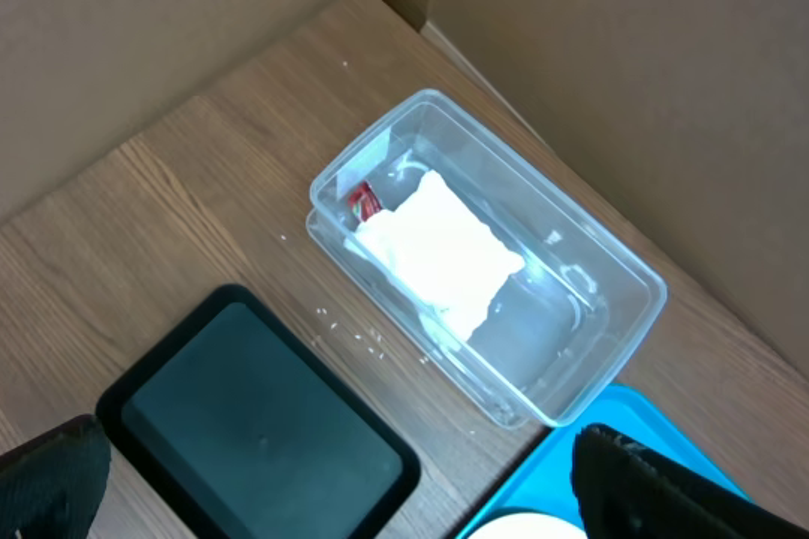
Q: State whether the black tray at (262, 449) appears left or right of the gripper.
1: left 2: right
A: 1
